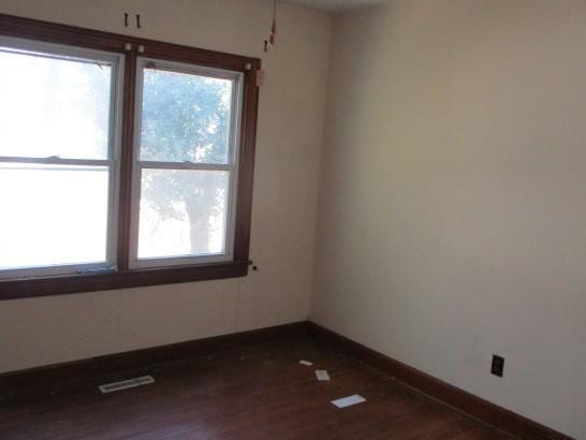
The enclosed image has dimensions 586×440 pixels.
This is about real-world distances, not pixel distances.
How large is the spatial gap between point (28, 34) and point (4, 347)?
1.76 meters

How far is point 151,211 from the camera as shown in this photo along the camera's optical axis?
3378 mm

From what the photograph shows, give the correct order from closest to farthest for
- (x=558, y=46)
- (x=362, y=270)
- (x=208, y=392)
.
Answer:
1. (x=558, y=46)
2. (x=208, y=392)
3. (x=362, y=270)

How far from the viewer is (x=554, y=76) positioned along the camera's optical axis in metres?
2.70

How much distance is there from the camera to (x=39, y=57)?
2.84 m

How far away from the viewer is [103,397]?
9.80 ft

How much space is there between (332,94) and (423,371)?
2136 mm

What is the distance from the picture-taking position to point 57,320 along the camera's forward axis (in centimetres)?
305

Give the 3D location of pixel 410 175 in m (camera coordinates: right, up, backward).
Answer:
(0.79, 0.30, -3.45)

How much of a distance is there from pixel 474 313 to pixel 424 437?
76 cm

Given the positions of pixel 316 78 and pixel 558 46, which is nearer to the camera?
pixel 558 46

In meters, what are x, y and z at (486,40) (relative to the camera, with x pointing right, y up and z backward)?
(1.12, 1.05, -2.99)

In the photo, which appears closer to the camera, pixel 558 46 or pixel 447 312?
pixel 558 46

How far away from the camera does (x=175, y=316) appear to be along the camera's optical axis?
11.6 feet

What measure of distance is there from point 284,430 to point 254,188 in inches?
67.2

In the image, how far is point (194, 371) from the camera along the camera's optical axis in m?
3.44

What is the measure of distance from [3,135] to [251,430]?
83.3 inches

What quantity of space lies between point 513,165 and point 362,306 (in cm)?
151

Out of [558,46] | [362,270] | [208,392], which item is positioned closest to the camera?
[558,46]

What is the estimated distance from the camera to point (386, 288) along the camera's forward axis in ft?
11.9

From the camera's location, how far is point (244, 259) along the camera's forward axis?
3.80 m

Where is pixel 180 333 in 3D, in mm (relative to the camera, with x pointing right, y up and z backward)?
(-784, -789, -3580)

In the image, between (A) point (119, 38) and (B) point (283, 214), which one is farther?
(B) point (283, 214)
